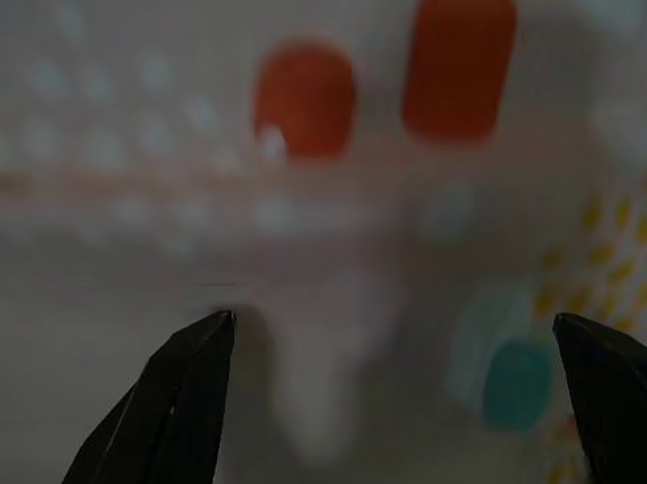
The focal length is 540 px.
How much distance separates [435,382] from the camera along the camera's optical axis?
0.123 meters

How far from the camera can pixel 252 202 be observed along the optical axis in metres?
0.104

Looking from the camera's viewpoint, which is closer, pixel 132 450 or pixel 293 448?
pixel 132 450

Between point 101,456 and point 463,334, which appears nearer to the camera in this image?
point 101,456

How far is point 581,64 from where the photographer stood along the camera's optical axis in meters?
0.107

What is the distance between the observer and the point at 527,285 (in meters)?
0.119

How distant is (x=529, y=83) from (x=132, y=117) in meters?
0.076

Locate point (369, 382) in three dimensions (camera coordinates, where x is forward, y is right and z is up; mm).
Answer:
(121, 11, -32)

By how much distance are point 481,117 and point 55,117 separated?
0.263 feet

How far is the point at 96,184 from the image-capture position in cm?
10.3

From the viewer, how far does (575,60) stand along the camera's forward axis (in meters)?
0.106

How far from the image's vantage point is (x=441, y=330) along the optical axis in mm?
119

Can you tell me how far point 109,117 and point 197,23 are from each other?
2.4 cm

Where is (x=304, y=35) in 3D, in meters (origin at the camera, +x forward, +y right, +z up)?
(0.099, -0.003, 0.037)

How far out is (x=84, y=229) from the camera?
104 millimetres

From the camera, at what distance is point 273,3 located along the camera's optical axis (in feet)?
0.319

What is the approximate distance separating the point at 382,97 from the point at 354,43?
0.036 ft

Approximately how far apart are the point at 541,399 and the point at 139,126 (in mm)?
111

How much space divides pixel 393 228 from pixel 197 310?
0.043 m

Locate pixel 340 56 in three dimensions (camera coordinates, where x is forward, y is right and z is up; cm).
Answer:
(10.0, 0.3, 3.4)

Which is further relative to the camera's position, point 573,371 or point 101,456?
point 573,371
